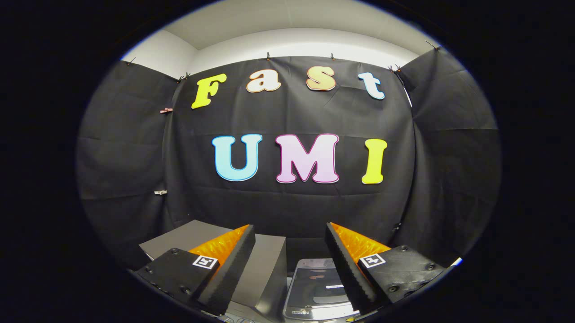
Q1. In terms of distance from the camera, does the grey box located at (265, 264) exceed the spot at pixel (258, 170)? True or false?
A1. False

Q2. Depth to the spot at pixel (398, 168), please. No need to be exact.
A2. 70 cm

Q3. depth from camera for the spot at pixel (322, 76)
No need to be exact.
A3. 69 cm

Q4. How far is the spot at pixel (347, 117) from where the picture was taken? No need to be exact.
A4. 70 cm

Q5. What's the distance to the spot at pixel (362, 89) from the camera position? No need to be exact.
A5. 70 cm

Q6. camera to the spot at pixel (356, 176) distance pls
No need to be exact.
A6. 71 cm

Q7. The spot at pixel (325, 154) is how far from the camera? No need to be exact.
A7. 71 cm

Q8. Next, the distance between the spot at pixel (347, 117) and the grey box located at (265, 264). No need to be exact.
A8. 82 cm

